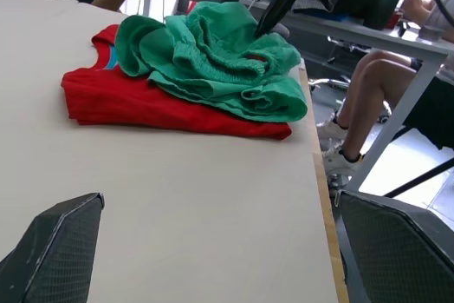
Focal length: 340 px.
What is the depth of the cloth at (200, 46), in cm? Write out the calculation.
True span ~ 20.2 cm
Opposite edges: (122, 22), (288, 75)
Apparent span = sqrt((288 - 122)**2 + (75 - 22)**2) = 174 px
Distance from the camera = focal length * true span / apparent span = 340 * 20.2 / 174 = 39.5 cm
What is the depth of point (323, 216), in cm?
27.2
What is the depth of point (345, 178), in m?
1.131
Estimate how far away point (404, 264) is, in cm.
7.1
